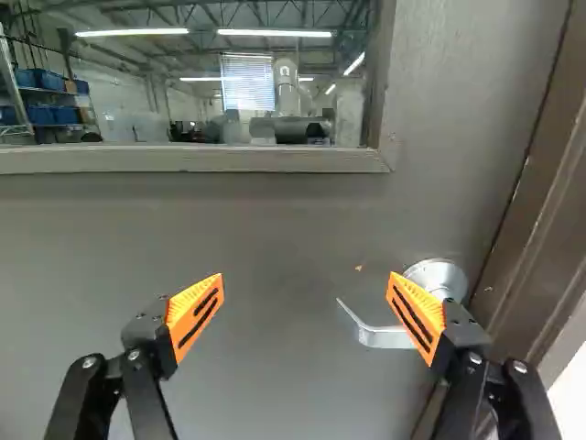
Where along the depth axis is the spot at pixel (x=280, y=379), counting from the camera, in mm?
320 millimeters
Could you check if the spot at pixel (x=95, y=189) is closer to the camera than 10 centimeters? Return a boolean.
False
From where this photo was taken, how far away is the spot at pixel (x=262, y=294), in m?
0.261 meters
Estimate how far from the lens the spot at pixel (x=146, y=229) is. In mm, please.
224 millimeters
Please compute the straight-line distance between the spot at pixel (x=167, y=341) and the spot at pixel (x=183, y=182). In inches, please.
5.7 inches
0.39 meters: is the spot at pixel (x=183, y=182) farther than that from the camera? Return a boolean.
False
